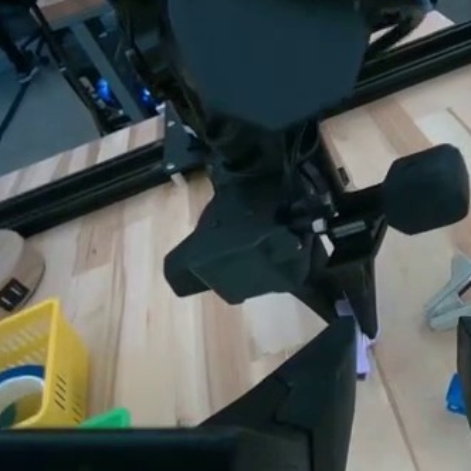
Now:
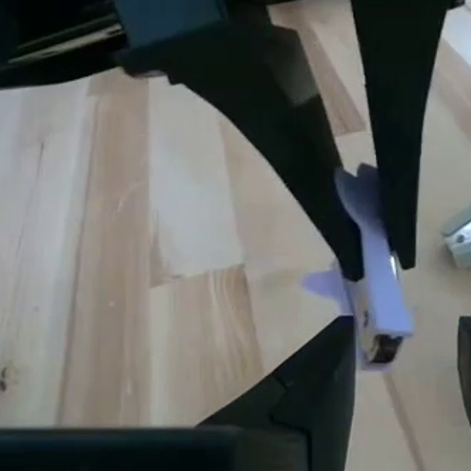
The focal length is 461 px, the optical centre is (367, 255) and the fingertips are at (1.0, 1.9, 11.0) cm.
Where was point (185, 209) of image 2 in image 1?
[264, 308]
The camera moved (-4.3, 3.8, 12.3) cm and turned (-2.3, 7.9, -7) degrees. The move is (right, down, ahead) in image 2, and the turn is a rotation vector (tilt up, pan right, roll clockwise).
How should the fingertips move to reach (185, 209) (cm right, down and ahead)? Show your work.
Same point in image 1: (264, 308)
Lens distortion: small
With the camera's turn undone = (264, 308) rotated by (2.3, -7.9, 7) degrees = (190, 274)
Parallax in y = 274 - 209 = 65 px
Pixels from centre = 274 - 255 = 19 px
Depth = (focal length * move down - pixels from centre * move ahead) / parallax = (461 * 3.8 - 19 * 12.3) / 65 = (1751.8 - 233.7) / 65 = 1518.1 / 65 = 23.4 cm
Right of the camera = (x - centre x) * depth / focal length = (185 - 367) * 23.4 / 461 = -9.2 cm
Down from the camera = (y - centre y) * depth / focal length = (209 - 255) * 23.4 / 461 = -2.3 cm
From the fingertips = (right, down, depth) - fingertips = (-9.2, -2.3, 23.4) - (1.0, 1.9, 11.0) = (-10.2, -4.2, 12.4) cm
Between the fingers? no
